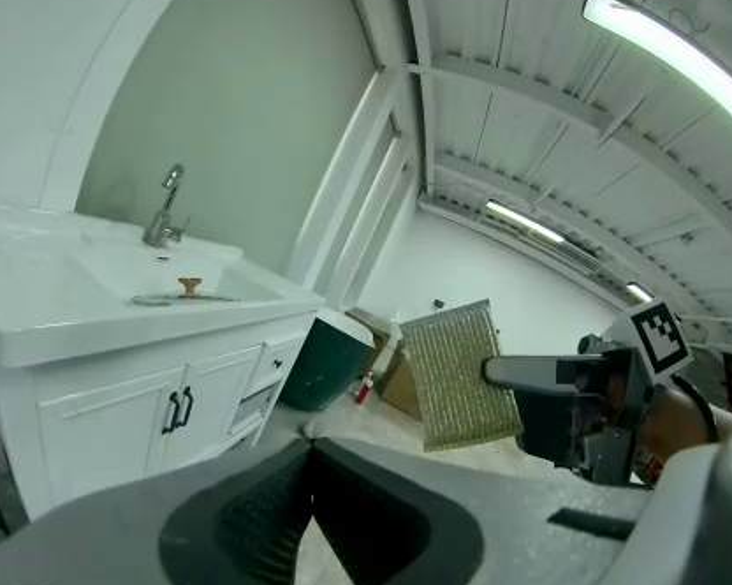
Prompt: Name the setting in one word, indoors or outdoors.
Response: Indoors

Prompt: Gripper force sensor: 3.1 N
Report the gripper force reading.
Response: The gripper force reading is 3.1 N.

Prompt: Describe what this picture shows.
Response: A wrist camera view shows a gripper in front of a white sink cabinet, while another gripper on the right holds a silvery, textured pad.

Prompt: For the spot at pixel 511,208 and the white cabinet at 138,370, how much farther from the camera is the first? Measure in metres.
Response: ~3.56 metres

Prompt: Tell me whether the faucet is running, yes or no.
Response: No, there is no water coming from the faucet.

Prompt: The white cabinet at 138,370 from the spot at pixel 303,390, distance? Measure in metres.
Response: ~1.35 metres

